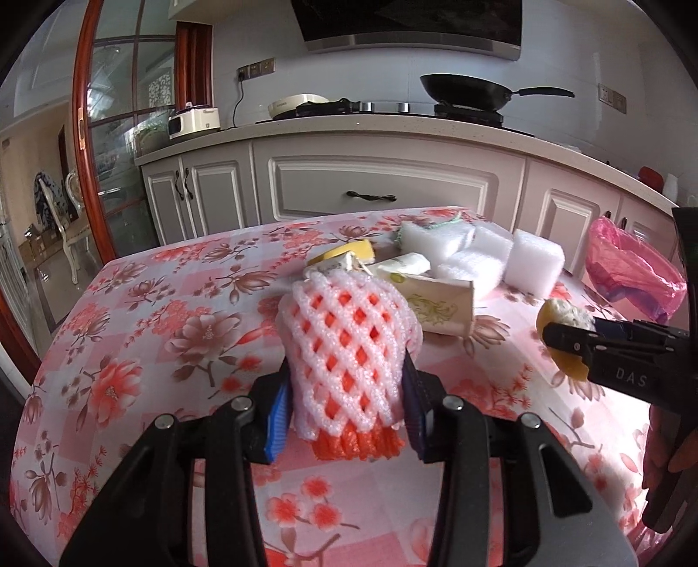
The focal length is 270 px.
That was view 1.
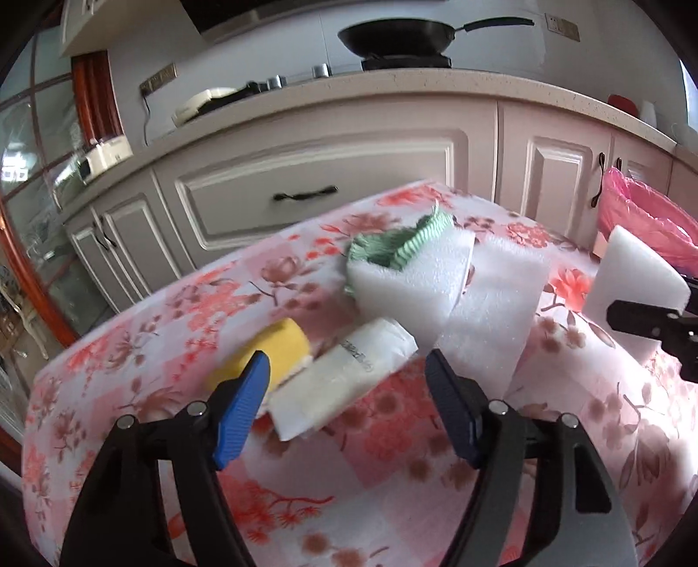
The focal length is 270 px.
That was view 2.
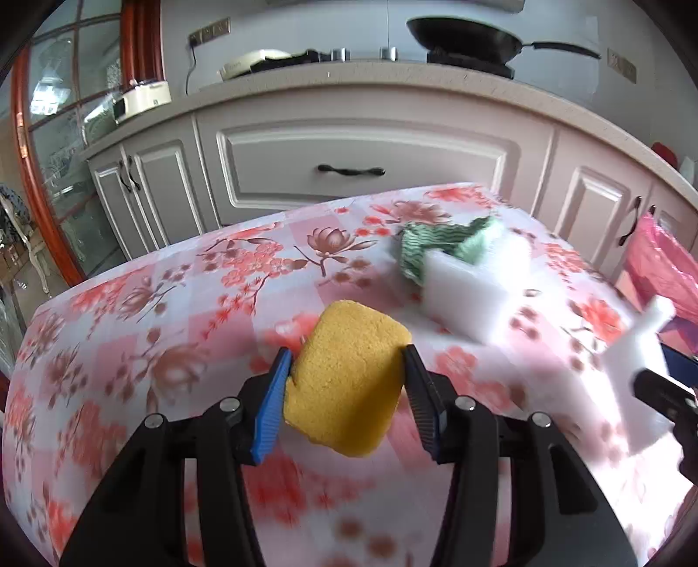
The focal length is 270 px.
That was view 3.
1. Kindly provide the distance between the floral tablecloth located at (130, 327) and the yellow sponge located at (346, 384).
216 mm
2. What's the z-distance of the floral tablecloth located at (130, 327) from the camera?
187 mm
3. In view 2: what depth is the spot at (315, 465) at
125 mm
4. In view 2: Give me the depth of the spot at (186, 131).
385 mm
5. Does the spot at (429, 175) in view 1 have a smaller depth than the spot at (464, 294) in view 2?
nope
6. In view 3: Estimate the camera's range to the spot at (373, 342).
117 mm
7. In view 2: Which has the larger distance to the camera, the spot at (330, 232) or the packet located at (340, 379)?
the spot at (330, 232)
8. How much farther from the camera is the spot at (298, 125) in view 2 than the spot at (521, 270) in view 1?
126 mm
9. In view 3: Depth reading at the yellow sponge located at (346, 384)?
106 mm
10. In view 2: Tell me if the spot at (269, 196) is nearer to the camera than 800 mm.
yep
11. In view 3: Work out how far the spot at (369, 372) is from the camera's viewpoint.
110 mm
